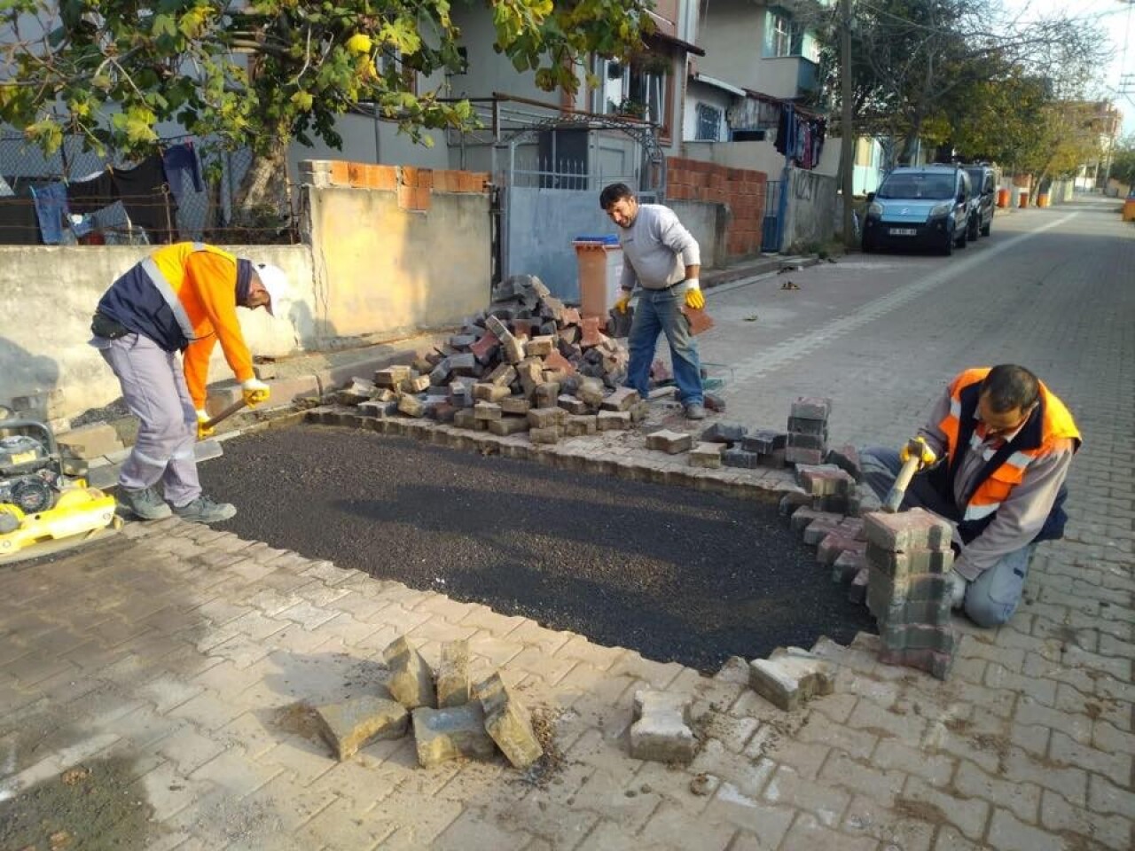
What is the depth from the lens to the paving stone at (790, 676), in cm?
292.8
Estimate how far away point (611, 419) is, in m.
6.047
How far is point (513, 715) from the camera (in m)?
2.559
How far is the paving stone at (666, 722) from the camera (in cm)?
258.6
